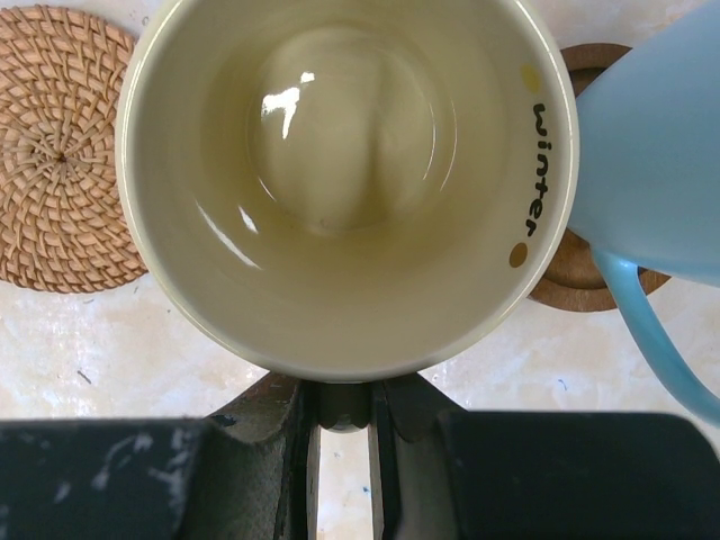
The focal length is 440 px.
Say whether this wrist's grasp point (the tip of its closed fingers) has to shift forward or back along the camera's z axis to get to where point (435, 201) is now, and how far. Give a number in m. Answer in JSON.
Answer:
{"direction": "back", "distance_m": 0.022}

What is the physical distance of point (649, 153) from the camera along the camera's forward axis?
110 millimetres

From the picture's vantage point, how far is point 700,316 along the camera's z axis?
0.207 meters

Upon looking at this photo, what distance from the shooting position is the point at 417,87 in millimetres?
125

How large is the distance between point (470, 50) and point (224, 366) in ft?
0.497

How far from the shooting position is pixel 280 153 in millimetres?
131

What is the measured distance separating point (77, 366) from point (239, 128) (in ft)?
0.430

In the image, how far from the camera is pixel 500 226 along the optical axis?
0.337 ft

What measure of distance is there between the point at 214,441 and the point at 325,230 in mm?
108

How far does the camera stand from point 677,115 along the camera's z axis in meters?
0.101

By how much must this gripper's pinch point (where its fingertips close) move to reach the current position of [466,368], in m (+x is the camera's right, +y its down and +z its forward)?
(0.052, 0.023, 0.050)

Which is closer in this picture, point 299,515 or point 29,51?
point 299,515

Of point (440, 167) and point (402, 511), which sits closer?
point (402, 511)

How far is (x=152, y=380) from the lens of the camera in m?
0.186

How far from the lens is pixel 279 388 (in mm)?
89

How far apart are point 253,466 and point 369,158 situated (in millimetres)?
105

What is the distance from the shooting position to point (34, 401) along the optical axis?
0.183 m

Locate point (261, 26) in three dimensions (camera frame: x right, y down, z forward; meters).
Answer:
(-0.023, -0.058, 0.103)

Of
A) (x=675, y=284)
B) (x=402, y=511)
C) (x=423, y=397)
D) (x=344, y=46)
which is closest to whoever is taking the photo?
(x=402, y=511)

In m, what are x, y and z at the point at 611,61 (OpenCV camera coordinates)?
(0.102, -0.086, 0.176)

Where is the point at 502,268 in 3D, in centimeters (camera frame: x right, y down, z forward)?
(3.1, -0.1, 9.7)

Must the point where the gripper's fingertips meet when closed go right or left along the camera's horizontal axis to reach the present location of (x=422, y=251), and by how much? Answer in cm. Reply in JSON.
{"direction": "right", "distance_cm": 2.1}

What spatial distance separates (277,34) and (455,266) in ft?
0.242

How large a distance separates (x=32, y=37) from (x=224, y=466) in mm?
195

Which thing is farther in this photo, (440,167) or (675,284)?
(675,284)

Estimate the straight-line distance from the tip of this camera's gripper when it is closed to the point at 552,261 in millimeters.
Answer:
96

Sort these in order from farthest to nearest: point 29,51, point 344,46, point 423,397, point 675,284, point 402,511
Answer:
point 675,284, point 29,51, point 344,46, point 423,397, point 402,511
